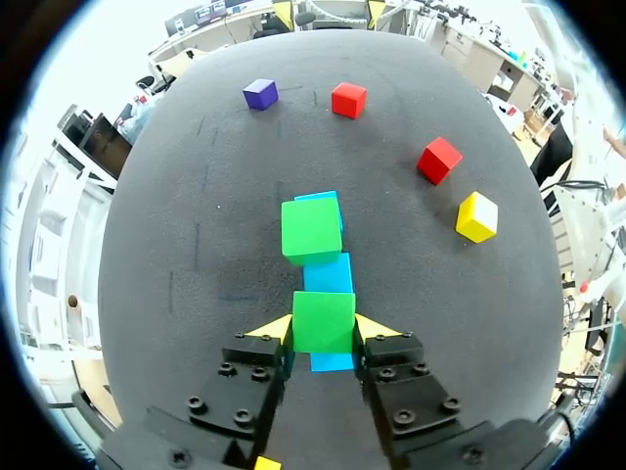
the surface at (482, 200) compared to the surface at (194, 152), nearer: surface at (482, 200)
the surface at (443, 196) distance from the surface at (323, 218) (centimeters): 14
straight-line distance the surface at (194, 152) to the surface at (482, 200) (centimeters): 32
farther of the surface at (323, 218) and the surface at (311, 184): surface at (311, 184)
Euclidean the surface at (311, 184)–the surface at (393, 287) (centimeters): 11
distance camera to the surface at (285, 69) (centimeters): 26
